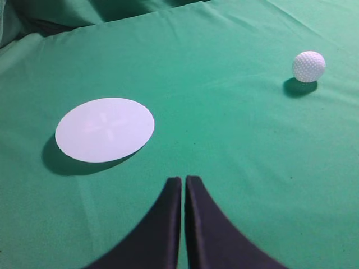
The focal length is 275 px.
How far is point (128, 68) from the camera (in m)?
0.47
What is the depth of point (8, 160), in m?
0.33
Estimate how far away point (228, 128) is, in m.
0.33
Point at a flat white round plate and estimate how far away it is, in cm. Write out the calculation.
Pixel: (105, 129)
Edge pixels: (56, 140), (153, 118)
Span in the image = √((153 - 56)² + (140 - 118)²) = 99 px
Physical span ≈ 11.8 cm
Depth = focal length × physical span / span in the image = 275 × 11.8 / 99 = 32.8 cm
